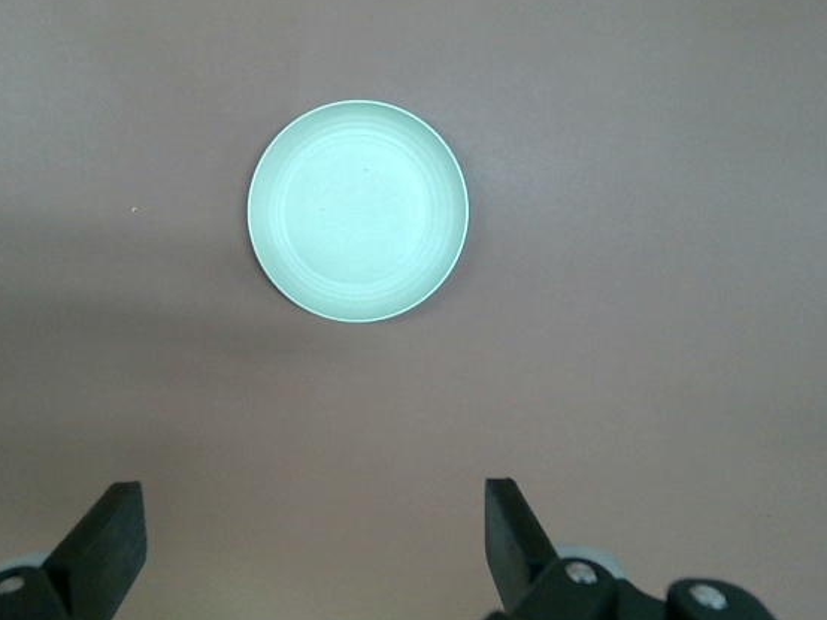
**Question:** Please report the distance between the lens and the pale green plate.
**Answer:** Approximately 60.8 cm.

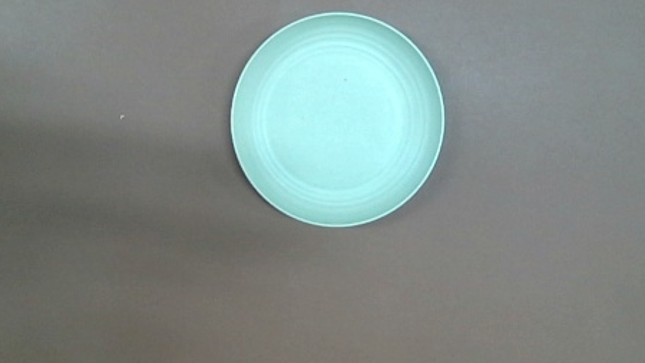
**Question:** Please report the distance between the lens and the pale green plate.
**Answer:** Approximately 60.3 cm.

